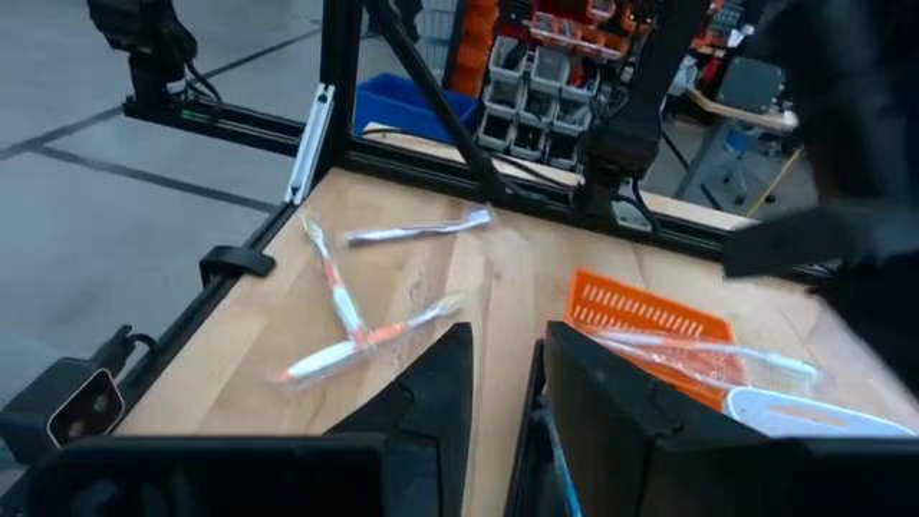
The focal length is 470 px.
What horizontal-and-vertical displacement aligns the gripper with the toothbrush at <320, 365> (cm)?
11.9 centimetres to the left and 14.4 centimetres down to line up with the toothbrush at <320, 365>.
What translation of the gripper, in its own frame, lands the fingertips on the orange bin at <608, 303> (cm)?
In the end effector's own frame, reaching the orange bin at <608, 303> takes a move of 12.9 centimetres to the right, 14.0 centimetres down and 30.7 centimetres forward.
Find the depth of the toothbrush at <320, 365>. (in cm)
35.3 centimetres or so.
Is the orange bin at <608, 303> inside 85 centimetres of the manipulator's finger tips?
Yep
